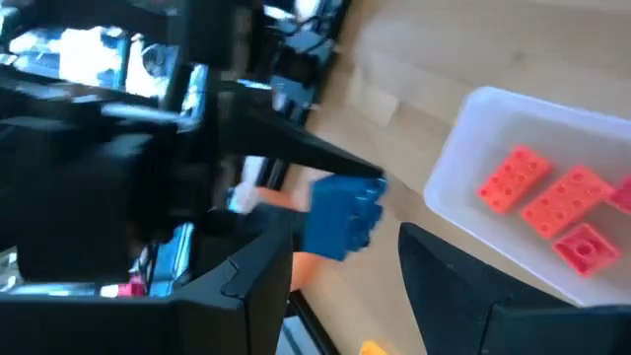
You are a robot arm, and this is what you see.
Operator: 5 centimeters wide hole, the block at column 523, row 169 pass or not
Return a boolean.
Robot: true
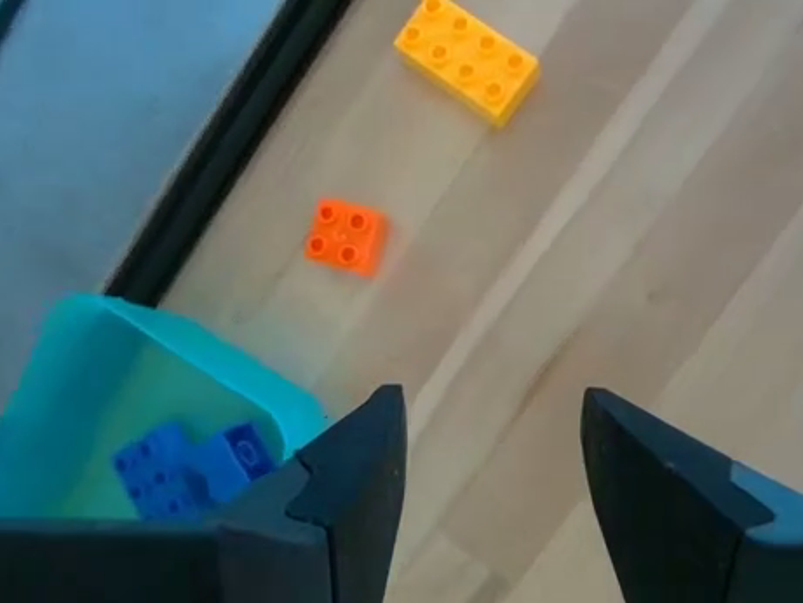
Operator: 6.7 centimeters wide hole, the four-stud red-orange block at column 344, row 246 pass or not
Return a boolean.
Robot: true
